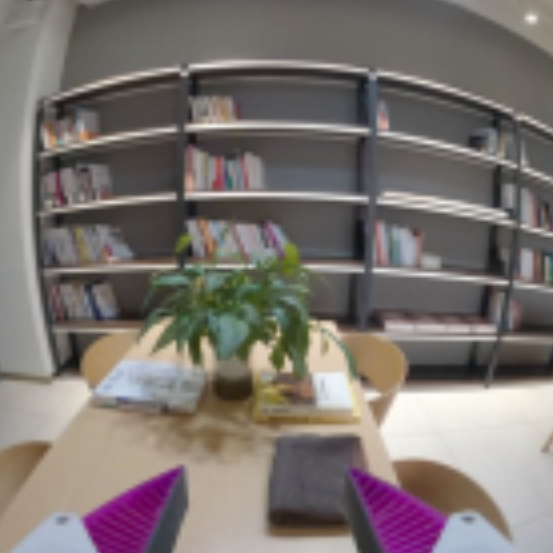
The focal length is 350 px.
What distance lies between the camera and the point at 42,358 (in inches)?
82.79

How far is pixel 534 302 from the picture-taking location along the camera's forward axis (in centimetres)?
237.6

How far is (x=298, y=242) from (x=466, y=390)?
1.607 m

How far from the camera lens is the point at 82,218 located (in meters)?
2.245

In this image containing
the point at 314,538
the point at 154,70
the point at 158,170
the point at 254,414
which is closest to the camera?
the point at 314,538

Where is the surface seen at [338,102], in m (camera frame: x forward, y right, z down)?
(2.060, 0.406, -1.153)

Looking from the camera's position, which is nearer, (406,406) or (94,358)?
(94,358)

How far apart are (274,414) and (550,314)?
3007 millimetres

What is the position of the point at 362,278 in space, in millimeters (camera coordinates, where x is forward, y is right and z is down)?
(2050, 511, 1)

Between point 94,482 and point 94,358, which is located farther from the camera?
point 94,358

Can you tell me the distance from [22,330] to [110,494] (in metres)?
2.241

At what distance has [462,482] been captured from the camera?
0.518 m

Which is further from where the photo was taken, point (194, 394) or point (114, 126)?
point (114, 126)

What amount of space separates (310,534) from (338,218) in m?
2.050

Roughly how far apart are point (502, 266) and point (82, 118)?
9.983 ft

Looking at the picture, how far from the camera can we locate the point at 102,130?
82.13 inches

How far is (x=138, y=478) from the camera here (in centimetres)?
50.1

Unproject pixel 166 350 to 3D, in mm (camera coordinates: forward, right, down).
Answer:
(1039, -344, 224)

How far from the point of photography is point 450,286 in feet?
7.768

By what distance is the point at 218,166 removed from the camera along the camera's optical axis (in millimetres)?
2033

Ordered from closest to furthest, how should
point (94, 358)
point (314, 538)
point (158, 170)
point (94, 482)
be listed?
point (314, 538) → point (94, 482) → point (94, 358) → point (158, 170)

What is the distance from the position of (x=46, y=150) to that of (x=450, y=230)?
2816 millimetres

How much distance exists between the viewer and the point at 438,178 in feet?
7.070
